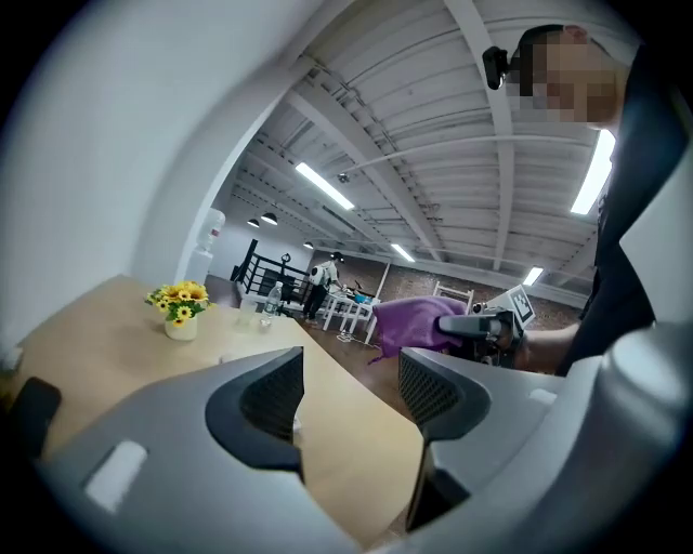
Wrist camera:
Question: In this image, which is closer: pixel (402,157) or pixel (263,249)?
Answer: Pixel (402,157)

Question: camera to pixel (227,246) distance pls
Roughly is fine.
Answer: 4.7 meters

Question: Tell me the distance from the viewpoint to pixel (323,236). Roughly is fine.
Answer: 5.6 meters

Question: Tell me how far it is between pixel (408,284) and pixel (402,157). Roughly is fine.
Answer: 3.8 meters

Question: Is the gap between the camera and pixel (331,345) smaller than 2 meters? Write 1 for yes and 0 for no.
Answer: 0

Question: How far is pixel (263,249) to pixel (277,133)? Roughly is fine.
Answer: 3.7 meters

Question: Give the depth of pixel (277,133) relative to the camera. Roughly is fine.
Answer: 2.1 meters

